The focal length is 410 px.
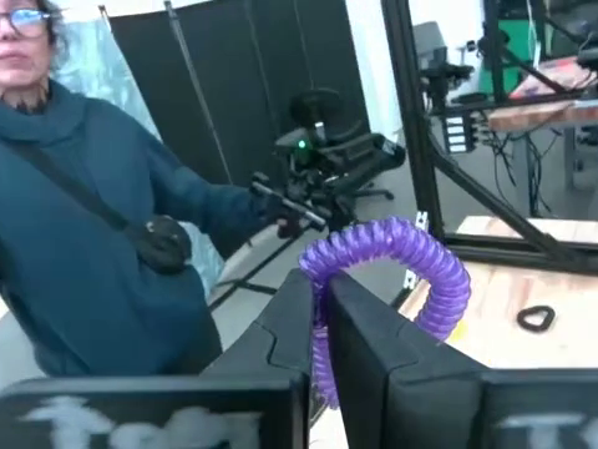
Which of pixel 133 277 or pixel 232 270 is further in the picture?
pixel 232 270

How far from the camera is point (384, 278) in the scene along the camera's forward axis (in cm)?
82.8

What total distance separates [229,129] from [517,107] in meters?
1.920

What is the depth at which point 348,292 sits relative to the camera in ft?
0.295

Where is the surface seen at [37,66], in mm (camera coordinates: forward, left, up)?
(655, 435, 263)

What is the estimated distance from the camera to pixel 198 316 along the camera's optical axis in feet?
2.863

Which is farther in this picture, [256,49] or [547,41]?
[256,49]

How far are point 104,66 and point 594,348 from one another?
96.63 inches

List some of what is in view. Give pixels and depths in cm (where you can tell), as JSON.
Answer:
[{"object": "purple spring keychain", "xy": [389, 251]}, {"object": "blue hoodie", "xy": [54, 212], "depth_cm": 68.0}]

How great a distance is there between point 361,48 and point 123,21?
2042 mm

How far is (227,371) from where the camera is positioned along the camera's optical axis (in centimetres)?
5.6

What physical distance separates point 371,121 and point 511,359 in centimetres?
339.6

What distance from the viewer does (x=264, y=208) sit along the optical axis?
2.978 ft

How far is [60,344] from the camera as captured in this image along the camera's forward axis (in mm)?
718

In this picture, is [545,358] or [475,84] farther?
[475,84]

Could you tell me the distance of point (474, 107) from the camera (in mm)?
1770

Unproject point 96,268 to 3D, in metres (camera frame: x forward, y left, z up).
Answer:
(0.722, 0.367, -0.080)

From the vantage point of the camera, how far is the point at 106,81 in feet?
7.282
